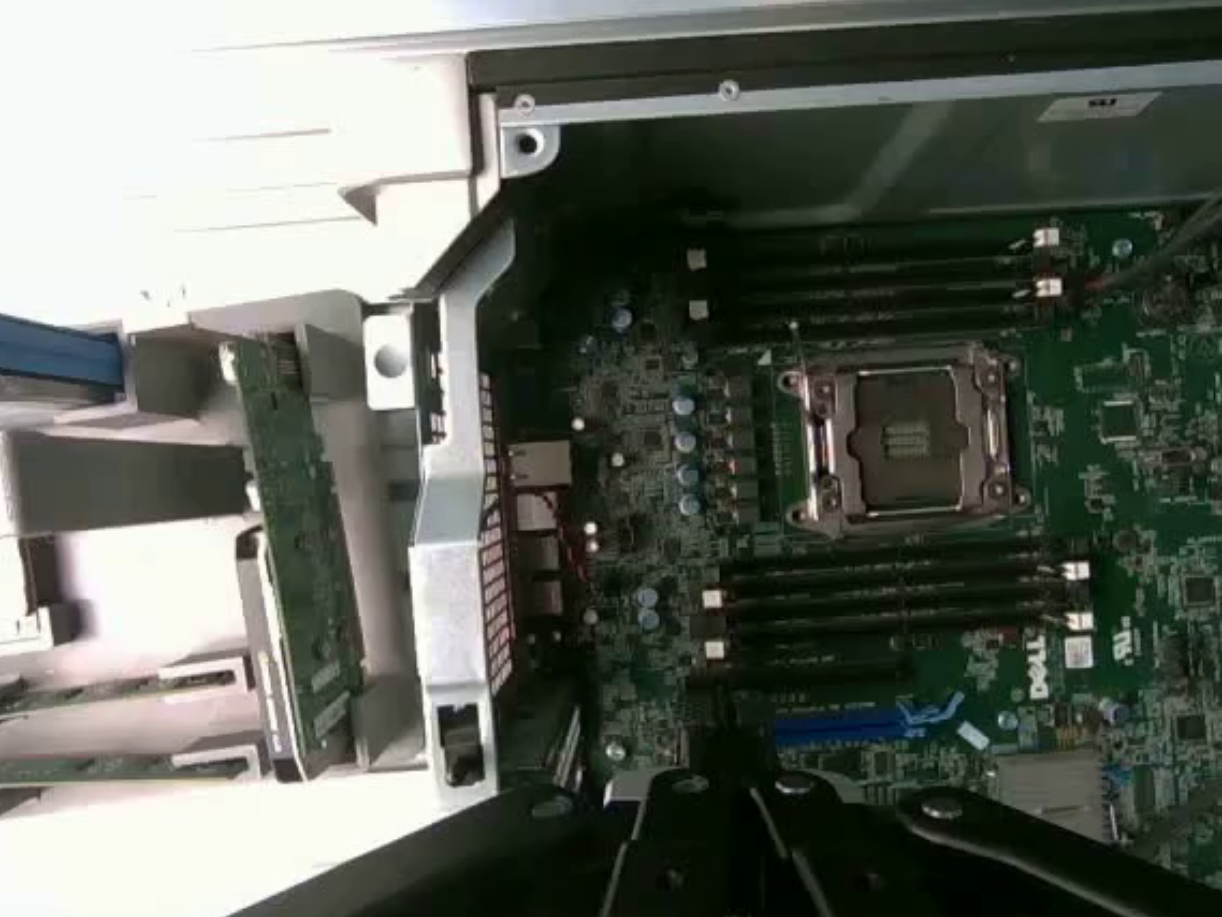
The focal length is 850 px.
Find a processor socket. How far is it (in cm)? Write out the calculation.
Location: (903, 428)
Edges: (807, 449), (1006, 433)
Size in pixels = sqrt((1006 - 807)^2 + (449 - 433)^2) = 200 px
Physical size ≈ 8.3 cm
Distance from the camera = focal length * physical size / size in pixels = 850 * 8.3 / 200 = 35.3 cm
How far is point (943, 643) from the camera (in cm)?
35.4
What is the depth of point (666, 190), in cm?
29.9
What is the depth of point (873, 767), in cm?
35.3
